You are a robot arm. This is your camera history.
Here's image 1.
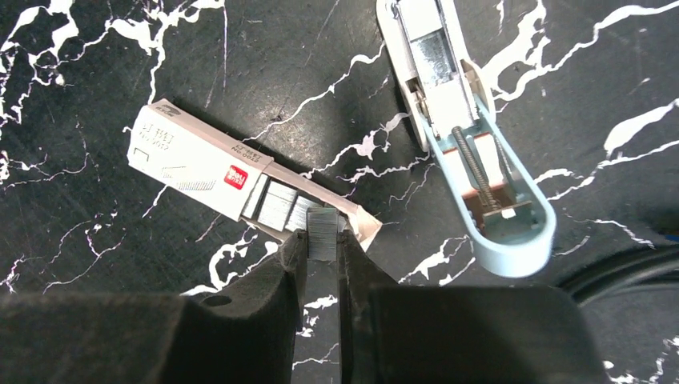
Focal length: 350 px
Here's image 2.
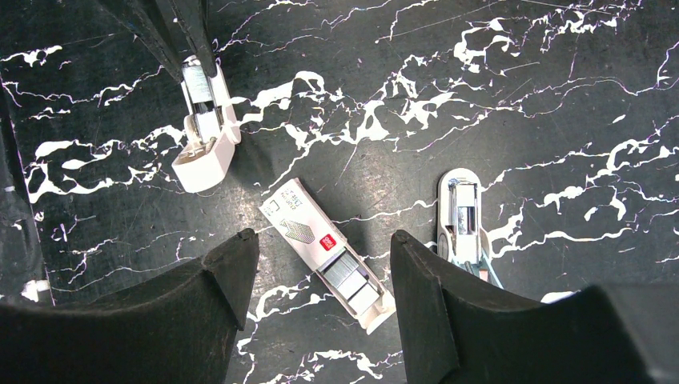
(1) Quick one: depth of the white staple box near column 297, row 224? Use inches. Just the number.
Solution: 8.5
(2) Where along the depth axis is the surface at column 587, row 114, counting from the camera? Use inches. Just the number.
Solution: 9.5
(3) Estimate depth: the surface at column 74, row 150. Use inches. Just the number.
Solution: 9.3
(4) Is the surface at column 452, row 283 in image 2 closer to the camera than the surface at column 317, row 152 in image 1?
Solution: Yes
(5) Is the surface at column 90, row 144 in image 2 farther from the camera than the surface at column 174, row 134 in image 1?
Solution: Yes
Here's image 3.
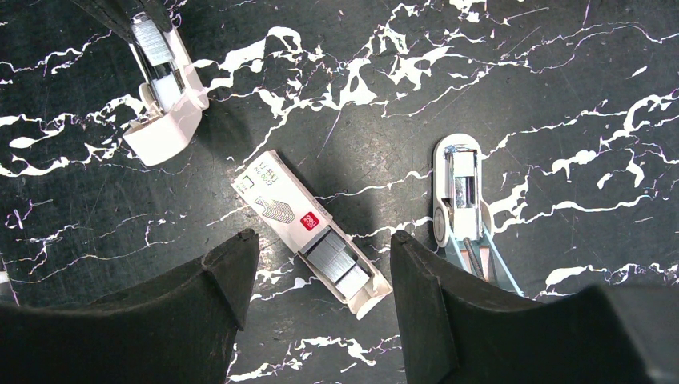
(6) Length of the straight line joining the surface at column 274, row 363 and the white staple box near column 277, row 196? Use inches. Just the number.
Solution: 4.4
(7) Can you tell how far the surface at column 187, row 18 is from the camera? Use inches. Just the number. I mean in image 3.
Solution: 8.1
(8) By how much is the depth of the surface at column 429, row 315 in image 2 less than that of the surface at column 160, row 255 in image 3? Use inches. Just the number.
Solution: 5.2
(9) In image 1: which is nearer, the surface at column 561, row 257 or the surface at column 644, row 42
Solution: surface at column 644, row 42
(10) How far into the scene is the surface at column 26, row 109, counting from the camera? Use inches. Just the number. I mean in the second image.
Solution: 9.3
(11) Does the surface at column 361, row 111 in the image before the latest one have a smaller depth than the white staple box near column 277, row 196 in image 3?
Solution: No
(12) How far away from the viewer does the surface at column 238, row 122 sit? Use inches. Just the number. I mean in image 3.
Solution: 8.3
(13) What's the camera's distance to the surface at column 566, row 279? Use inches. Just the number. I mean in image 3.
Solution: 8.6
